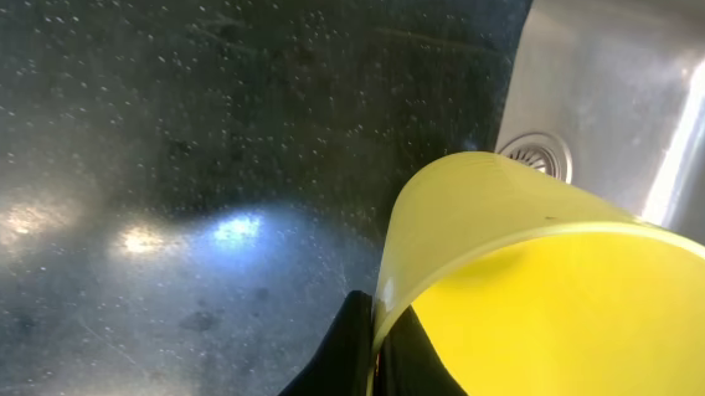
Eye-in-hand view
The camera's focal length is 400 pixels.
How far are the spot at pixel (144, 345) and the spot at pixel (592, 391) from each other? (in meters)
Approx. 0.141 m.
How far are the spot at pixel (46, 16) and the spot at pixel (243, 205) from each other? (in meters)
Approx. 0.072 m.
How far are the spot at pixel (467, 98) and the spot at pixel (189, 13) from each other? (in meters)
Approx. 0.100 m.
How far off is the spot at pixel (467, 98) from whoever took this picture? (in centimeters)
Approx. 15.3 cm.
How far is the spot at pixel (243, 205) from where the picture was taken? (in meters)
Approx. 0.135 m.
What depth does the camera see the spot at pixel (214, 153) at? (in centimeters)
Approx. 12.7 cm.
